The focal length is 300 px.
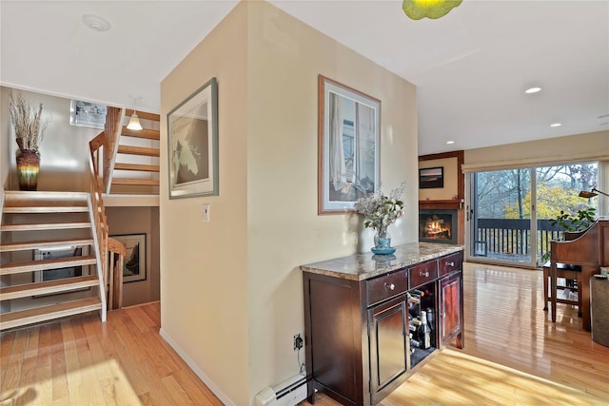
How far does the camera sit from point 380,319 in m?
1.68

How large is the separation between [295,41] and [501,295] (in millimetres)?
4097

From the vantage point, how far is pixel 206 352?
2.03 m

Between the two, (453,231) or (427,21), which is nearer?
(427,21)

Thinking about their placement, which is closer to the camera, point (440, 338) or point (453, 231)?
point (440, 338)

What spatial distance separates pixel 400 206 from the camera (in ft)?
7.31

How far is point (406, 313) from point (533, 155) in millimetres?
5313

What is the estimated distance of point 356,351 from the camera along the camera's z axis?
1.58 m

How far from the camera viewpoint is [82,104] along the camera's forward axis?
4.93m

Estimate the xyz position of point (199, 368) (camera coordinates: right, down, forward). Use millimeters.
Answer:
(-744, 1171, 2102)

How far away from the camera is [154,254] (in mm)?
5652

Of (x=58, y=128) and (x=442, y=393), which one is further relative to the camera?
(x=58, y=128)

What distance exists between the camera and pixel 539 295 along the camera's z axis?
395 centimetres

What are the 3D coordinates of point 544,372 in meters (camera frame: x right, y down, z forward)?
(1.73, 1.22, 2.13)

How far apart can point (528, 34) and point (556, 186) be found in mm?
4490

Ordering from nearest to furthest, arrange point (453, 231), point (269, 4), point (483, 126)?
point (269, 4) → point (483, 126) → point (453, 231)

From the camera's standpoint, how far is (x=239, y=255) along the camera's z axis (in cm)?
169

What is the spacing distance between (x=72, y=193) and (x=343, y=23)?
4.37 m

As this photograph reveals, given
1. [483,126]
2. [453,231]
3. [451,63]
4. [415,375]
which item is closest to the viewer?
[415,375]

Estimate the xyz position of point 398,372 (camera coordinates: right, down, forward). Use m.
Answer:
(0.58, 1.05, 1.84)

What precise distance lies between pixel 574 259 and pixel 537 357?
123 centimetres

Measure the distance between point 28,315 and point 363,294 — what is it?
130 inches

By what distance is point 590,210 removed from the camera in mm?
3975
